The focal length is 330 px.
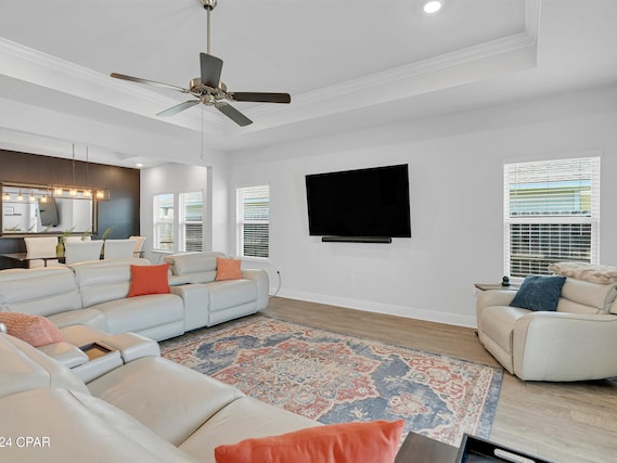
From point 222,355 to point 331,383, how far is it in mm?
1198

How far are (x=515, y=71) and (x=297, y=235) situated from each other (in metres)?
3.76

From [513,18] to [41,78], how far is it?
15.2 feet

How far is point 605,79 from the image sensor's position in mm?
3181

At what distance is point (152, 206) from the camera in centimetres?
837

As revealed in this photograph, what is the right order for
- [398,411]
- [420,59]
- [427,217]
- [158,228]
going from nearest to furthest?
[398,411]
[420,59]
[427,217]
[158,228]

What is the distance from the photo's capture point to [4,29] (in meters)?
3.12

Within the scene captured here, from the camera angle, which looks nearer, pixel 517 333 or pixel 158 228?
pixel 517 333

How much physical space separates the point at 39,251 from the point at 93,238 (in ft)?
4.73

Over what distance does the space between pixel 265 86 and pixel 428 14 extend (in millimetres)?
2165

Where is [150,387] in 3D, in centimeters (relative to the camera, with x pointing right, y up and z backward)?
(-77, -76, -164)

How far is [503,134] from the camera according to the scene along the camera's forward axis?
388 cm

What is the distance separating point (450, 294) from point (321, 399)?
253cm

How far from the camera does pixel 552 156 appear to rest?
3584 mm

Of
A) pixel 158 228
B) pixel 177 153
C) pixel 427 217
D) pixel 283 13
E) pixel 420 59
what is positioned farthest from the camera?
pixel 158 228

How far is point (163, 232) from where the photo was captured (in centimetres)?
819

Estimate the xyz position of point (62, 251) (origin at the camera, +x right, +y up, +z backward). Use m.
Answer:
(-4.20, -0.34, -5.84)

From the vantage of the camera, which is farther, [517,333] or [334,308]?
[334,308]

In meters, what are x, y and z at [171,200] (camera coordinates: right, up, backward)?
(-3.23, 0.74, -8.01)

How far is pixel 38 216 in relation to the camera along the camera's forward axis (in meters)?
7.03

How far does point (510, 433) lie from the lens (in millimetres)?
2004

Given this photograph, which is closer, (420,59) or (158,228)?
(420,59)

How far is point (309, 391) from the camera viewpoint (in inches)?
100
